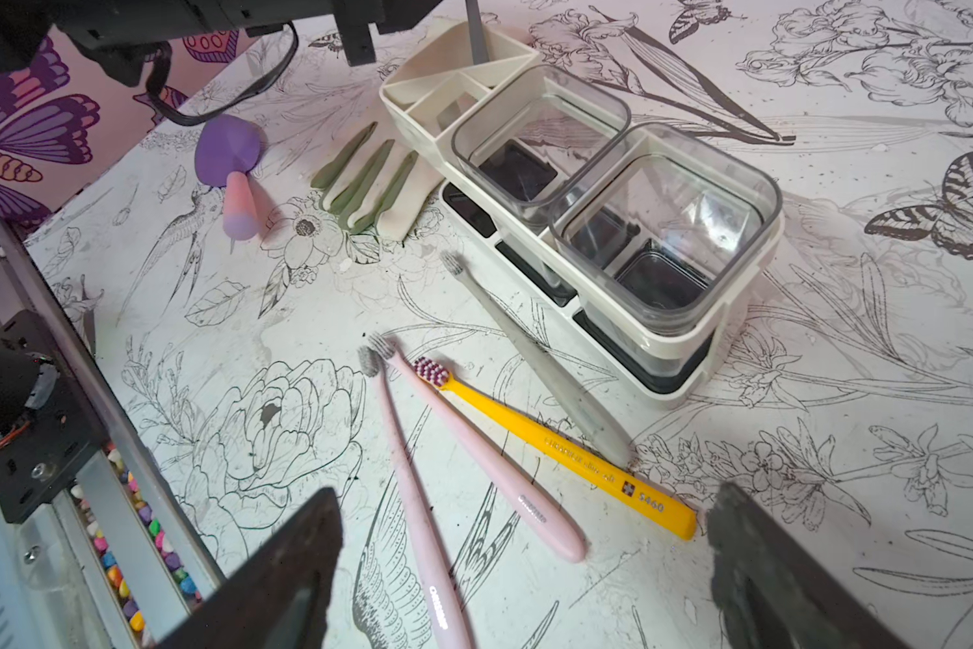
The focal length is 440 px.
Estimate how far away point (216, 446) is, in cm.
30.5
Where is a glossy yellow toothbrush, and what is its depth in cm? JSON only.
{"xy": [560, 447], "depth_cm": 24.5}
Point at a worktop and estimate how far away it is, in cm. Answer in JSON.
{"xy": [925, 353], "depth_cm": 23.4}
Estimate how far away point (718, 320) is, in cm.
17.6
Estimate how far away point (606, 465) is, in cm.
23.5
